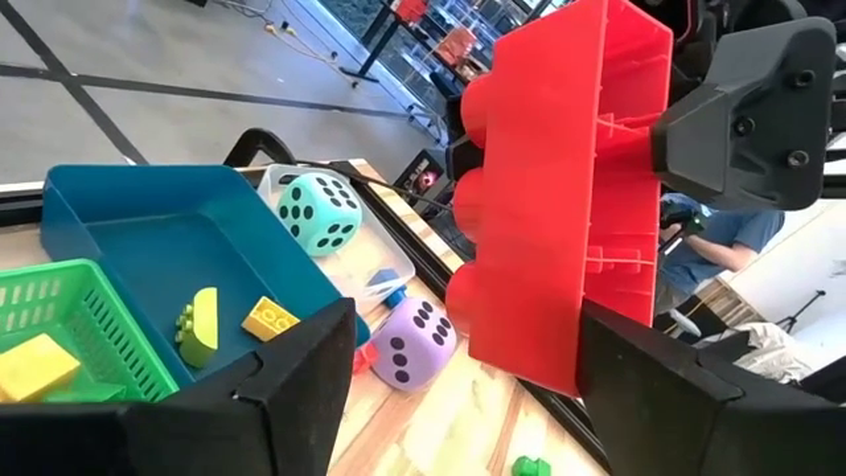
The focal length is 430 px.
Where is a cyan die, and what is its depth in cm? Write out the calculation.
Position in the image: (317, 210)
Opposite edges: (295, 177), (345, 243)
Size in the image = √((345 - 295)² + (243 - 177)²) = 83 px
Real size ≈ 10.8 cm
Depth = focal length × real size / size in the image = 430 × 10.8 / 83 = 56.0 cm
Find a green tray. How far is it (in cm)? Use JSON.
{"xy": [79, 317], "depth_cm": 30.8}
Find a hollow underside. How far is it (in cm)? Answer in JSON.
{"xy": [627, 165], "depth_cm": 13.5}
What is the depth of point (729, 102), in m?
0.124
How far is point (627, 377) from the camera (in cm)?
7.8
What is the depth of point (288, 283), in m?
0.470
